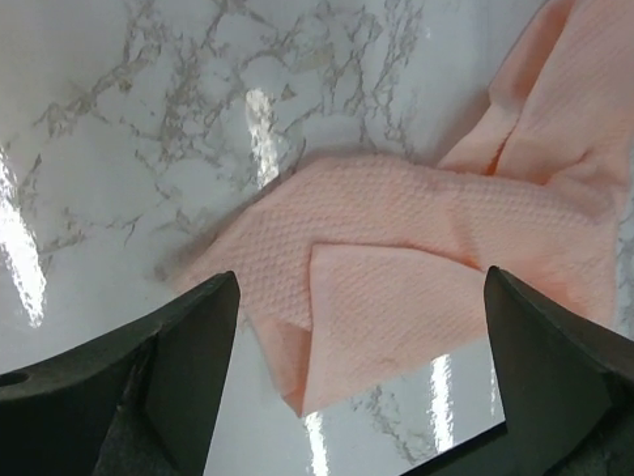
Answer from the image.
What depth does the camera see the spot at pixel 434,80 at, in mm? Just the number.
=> 284
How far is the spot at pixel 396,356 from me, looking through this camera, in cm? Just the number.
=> 33
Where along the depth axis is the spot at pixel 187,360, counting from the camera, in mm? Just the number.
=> 111
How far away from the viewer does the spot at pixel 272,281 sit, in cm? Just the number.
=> 27
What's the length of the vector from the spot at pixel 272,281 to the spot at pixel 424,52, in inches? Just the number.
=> 6
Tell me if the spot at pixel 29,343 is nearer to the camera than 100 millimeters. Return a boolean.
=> false
